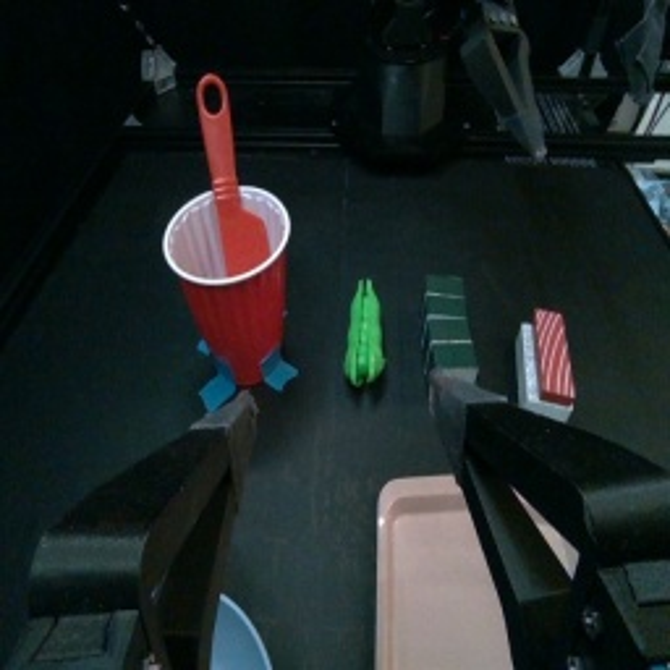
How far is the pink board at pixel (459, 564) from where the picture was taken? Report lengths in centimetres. Around 30.7 centimetres.
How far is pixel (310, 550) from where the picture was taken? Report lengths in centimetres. Around 31.6 centimetres.
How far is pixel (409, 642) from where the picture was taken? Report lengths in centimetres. Around 28.0 centimetres.
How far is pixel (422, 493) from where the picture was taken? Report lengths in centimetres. Around 32.2 centimetres.
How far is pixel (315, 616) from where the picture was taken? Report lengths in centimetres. Around 29.1 centimetres.
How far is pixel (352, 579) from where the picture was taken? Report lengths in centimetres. Around 30.4 centimetres.
